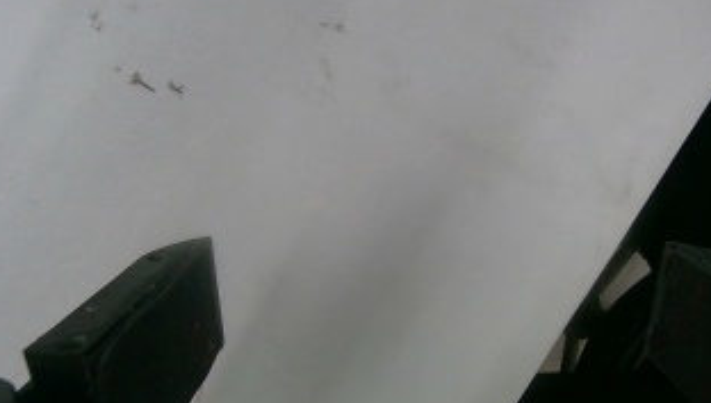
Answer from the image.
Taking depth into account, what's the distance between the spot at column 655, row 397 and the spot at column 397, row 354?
around 28.0 centimetres
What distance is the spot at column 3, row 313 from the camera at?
around 16.8 centimetres
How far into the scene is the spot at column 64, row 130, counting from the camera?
around 16.6 centimetres
